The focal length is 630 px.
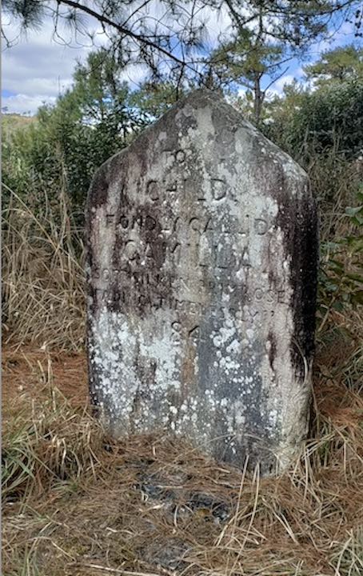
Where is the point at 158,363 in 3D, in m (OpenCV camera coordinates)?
(-0.08, 0.28, 2.36)

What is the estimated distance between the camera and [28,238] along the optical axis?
3.81 meters

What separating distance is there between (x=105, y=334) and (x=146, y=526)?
2.55ft

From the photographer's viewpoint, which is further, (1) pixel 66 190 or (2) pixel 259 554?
(1) pixel 66 190

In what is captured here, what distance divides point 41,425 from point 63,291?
4.56 ft

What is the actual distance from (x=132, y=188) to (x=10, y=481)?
1096mm

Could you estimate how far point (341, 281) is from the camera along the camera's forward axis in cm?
248

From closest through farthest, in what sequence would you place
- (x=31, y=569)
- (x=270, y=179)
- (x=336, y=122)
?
1. (x=31, y=569)
2. (x=270, y=179)
3. (x=336, y=122)

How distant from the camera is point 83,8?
159 inches

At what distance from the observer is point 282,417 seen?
216 cm

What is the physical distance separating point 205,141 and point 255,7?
2646 mm

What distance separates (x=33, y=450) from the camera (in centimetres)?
216

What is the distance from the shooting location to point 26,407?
245cm

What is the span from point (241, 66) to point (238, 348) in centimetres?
333

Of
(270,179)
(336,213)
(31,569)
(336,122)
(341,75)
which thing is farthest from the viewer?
(341,75)

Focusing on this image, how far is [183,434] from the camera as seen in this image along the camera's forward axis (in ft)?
7.71

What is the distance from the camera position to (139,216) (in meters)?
2.32

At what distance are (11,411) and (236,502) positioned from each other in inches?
37.3

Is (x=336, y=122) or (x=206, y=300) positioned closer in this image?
(x=206, y=300)

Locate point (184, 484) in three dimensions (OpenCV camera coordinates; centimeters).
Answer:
(1, 65, 212)

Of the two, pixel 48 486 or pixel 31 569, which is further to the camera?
pixel 48 486

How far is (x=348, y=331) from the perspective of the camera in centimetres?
267

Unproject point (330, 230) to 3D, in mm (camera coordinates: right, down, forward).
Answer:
(976, -374, 4152)
